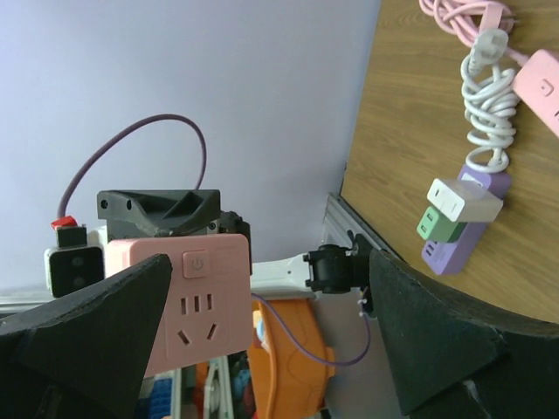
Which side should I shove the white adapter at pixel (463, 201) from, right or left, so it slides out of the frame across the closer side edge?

left

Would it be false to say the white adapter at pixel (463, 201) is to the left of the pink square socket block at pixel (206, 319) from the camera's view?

yes

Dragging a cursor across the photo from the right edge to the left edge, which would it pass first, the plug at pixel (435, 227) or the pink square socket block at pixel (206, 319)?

the plug

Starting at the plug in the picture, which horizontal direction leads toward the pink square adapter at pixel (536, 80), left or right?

right

